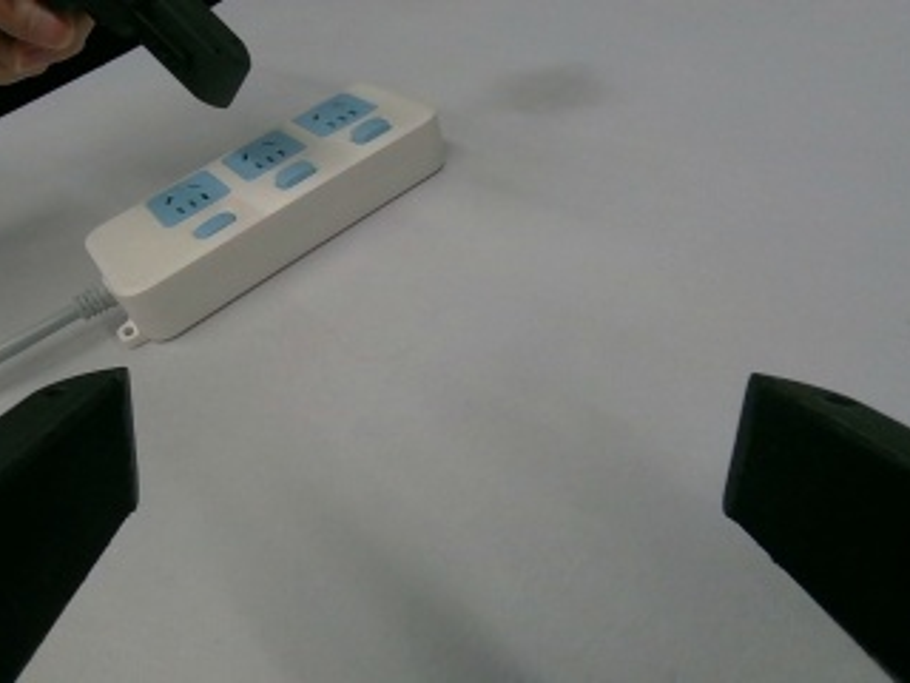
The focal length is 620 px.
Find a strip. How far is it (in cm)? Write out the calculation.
Location: (265, 214)
Endpoints: (115, 294), (423, 105)
Span in the image = sqrt((423 - 115)^2 + (294 - 105)^2) = 361 px
Physical span ≈ 16.1 cm
Depth = focal length * physical span / span in the image = 620 * 16.1 / 361 = 27.7 cm
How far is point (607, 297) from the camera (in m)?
0.22
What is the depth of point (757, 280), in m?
0.20
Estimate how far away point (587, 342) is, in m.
0.21
